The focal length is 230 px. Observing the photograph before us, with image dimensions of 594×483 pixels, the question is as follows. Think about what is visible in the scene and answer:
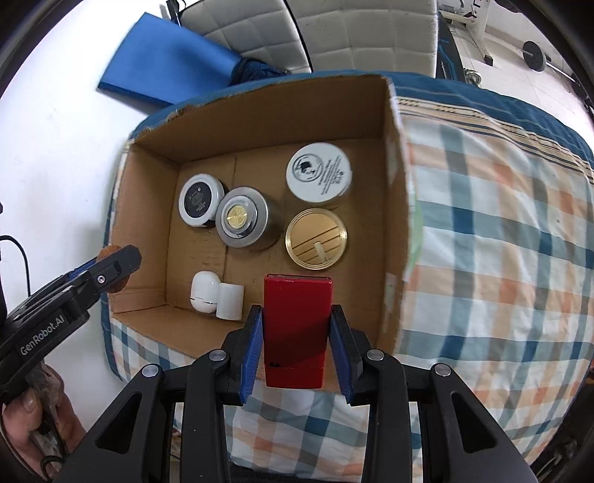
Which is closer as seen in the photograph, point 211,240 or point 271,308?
point 271,308

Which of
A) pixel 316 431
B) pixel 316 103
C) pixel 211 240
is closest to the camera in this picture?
pixel 316 103

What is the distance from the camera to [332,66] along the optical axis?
0.53 metres

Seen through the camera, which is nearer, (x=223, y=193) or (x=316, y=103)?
(x=316, y=103)

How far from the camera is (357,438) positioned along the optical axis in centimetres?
21.3

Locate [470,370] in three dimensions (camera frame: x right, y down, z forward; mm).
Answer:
(203, 136, 179)

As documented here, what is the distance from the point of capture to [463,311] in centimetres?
19.3

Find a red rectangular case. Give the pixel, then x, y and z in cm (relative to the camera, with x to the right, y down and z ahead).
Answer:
[296, 330], at (0.1, 4.1, 11.5)

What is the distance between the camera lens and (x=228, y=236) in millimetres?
248

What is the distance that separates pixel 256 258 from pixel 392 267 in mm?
167

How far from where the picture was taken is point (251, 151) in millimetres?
302

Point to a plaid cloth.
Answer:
[501, 242]

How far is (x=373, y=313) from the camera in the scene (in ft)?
0.76

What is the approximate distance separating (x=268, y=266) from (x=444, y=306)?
0.688 feet

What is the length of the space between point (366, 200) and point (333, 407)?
24.8 centimetres

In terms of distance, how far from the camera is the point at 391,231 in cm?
20.1

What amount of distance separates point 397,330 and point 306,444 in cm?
24.1

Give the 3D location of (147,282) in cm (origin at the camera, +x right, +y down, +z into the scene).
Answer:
(-22.4, 4.7, 30.3)

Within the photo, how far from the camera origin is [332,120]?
0.731 ft
